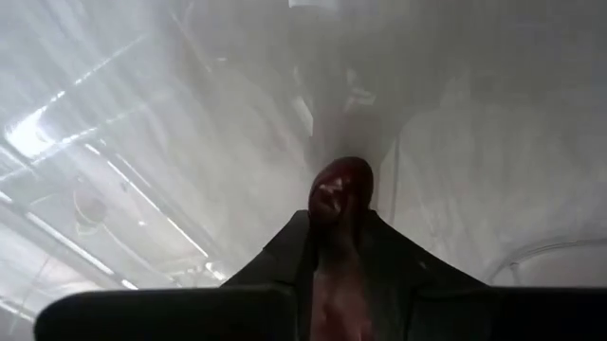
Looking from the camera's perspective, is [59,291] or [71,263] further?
[59,291]

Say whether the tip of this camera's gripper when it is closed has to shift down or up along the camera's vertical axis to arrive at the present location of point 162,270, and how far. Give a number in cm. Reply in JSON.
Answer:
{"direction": "down", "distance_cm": 4.0}

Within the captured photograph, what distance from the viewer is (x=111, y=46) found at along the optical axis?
3.88 inches

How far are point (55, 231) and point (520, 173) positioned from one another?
0.233 meters

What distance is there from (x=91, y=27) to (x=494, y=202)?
15.2 centimetres

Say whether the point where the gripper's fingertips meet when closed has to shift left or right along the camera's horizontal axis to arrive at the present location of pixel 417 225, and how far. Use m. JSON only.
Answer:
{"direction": "right", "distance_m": 0.037}

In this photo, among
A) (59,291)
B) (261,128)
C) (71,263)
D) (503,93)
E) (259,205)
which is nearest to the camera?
(503,93)

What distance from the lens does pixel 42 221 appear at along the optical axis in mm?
170

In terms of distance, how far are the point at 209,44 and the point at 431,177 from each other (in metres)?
0.088

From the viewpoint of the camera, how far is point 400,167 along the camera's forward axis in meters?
0.112

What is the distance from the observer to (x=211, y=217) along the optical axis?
0.146 meters

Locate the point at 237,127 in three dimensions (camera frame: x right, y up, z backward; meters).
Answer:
(-0.025, 0.017, -0.112)

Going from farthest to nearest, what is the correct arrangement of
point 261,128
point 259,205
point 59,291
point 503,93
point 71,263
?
point 59,291 > point 71,263 > point 259,205 > point 261,128 > point 503,93

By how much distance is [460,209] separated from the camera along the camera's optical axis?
121 mm

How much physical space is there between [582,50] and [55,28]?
0.155 meters

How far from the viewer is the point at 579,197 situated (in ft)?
0.358

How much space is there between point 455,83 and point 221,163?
0.289 ft

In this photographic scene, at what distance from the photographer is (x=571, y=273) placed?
13.4 cm

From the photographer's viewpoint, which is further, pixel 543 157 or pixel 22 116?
pixel 22 116

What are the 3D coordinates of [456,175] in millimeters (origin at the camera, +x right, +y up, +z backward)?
(55, -1, -111)

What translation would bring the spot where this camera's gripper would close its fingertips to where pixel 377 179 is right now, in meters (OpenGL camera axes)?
(0.017, 0.017, -0.008)

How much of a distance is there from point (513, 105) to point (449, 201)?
42 millimetres

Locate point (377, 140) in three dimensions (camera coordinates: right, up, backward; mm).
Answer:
(24, 11, -107)

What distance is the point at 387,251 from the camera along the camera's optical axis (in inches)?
2.93

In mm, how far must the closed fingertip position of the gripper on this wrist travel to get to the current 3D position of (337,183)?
18

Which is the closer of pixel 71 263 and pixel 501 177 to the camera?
pixel 501 177

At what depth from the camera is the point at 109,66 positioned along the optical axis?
10.3 cm
